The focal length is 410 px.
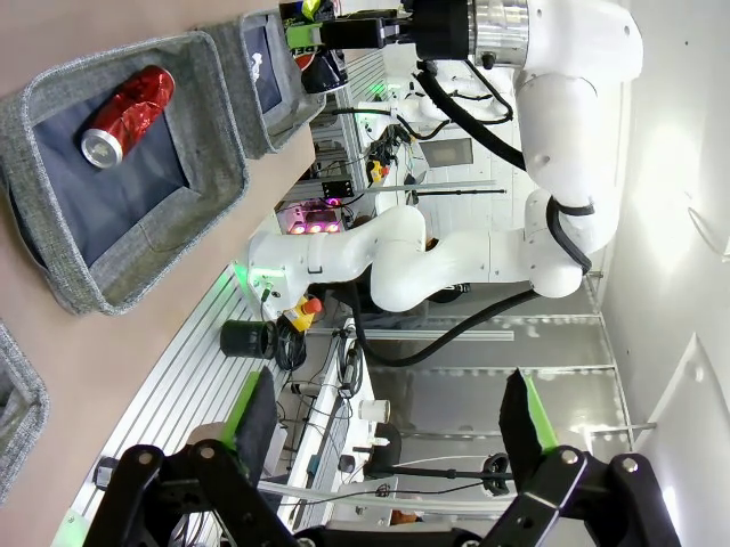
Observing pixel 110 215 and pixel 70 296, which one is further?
pixel 110 215

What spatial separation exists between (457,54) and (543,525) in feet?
1.213

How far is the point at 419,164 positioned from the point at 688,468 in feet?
8.806

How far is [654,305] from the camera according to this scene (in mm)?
2520

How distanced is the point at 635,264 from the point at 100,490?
3492 millimetres

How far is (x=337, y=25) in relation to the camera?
0.315 m

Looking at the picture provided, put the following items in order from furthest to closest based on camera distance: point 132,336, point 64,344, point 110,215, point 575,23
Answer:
point 132,336 → point 110,215 → point 64,344 → point 575,23

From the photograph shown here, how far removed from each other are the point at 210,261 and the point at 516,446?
540 millimetres

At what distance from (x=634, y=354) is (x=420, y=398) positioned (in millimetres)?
1798

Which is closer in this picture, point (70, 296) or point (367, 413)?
point (70, 296)

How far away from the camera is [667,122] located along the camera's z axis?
2.078 metres

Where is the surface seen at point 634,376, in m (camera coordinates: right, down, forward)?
(2.152, 0.795, 2.812)

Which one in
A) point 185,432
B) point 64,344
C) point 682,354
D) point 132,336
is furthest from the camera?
point 682,354

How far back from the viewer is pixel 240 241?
0.653 meters

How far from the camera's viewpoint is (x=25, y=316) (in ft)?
0.920

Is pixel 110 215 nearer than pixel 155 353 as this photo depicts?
Yes

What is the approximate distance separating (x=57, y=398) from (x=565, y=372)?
3.515m

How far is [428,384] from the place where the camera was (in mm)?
3262

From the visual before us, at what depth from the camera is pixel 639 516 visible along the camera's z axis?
0.069m

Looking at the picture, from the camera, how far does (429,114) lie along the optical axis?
1.688m

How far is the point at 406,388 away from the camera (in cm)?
326.2

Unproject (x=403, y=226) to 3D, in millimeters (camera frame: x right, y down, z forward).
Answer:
(73, -111, 872)

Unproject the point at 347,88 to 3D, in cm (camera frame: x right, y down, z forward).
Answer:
(-9.5, -84.4, 171.0)
